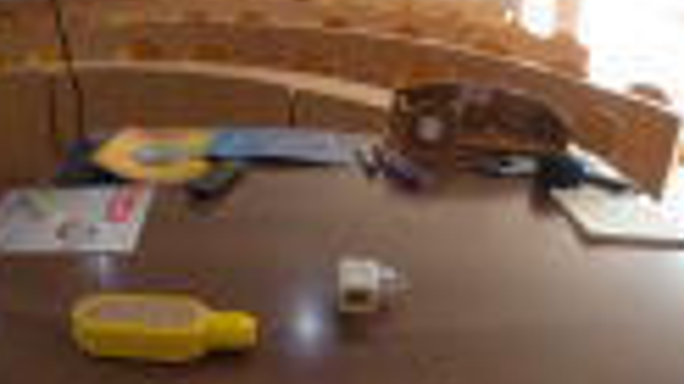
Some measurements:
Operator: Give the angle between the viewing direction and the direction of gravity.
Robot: 65°
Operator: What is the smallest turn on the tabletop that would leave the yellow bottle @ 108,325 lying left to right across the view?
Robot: 9°
